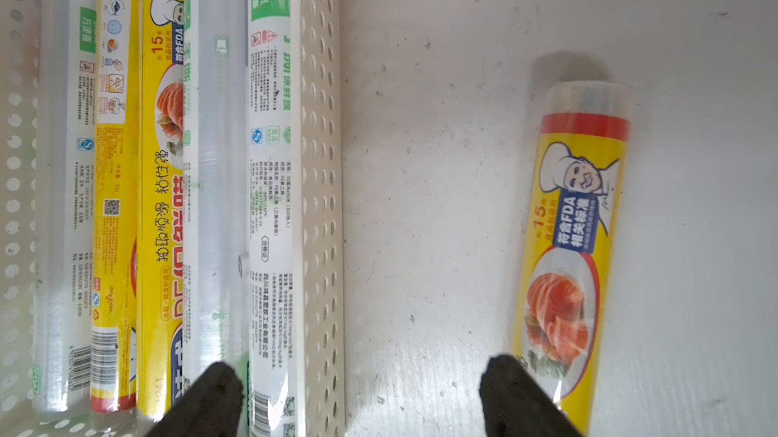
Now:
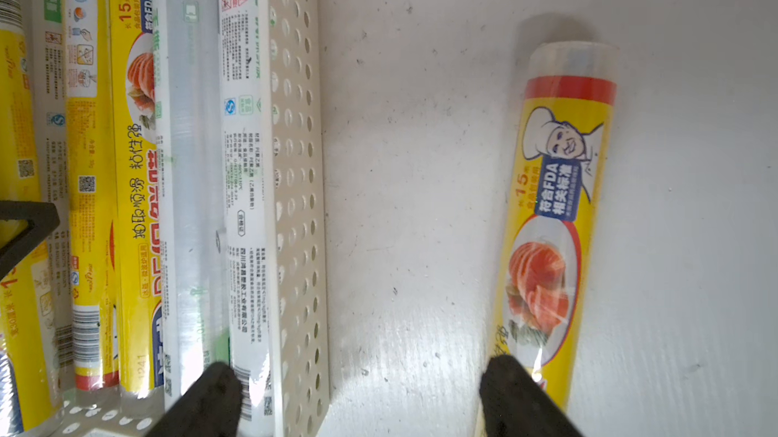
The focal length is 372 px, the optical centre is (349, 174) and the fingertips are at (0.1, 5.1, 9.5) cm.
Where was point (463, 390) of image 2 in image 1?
[480, 421]
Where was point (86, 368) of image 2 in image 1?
[102, 390]
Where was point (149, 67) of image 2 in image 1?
[178, 97]
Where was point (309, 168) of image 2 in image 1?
[330, 196]
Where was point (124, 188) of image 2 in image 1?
[149, 211]
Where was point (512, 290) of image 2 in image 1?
[531, 320]
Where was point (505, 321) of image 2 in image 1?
[524, 352]
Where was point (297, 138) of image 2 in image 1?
[320, 167]
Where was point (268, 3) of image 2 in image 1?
[299, 42]
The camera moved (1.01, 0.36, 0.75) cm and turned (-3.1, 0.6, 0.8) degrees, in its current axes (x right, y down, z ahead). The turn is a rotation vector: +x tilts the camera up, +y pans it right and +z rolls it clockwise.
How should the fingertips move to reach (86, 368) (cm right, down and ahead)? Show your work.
Same point in image 1: (102, 390)
Lens distortion: small
Corrected for the turn = (102, 390) rotated by (3.1, -0.6, -0.8) degrees = (107, 369)
Parallax in x = 107 - 86 = 21 px
Pixels from centre = 107 - 349 = -242 px
Depth = (focal length * move right - pixels from centre * move ahead) / parallax = (372 * 1.01 - (-242) * 0.75) / 21 = (375.72 - (-181.5)) / 21 = 557.22 / 21 = 26.5 cm
Right of the camera ≈ -18.8 cm
Down from the camera ≈ 13.0 cm
Offset = (right, down, depth) - fingertips = (-18.8, 13.0, 26.5) - (0.1, 5.1, 9.5) = (-18.9, 7.9, 17.0) cm
Between the fingers? no
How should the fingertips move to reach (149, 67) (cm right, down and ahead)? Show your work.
Same point in image 1: (178, 97)
Lens distortion: small
Corrected for the turn = (178, 97) rotated by (3.1, -0.6, -0.8) degrees = (170, 78)
Parallax in x = 170 - 149 = 21 px
Pixels from centre = 170 - 349 = -179 px
Depth = (focal length * move right - pixels from centre * move ahead) / parallax = (372 * 1.01 - (-179) * 0.75) / 21 = (375.72 - (-134.25)) / 21 = 509.97 / 21 = 24.3 cm
Right of the camera ≈ -13.1 cm
Down from the camera ≈ -6.5 cm
Offset = (right, down, depth) - fingertips = (-13.1, -6.5, 24.3) - (0.1, 5.1, 9.5) = (-13.2, -11.6, 14.8) cm
Between the fingers? no
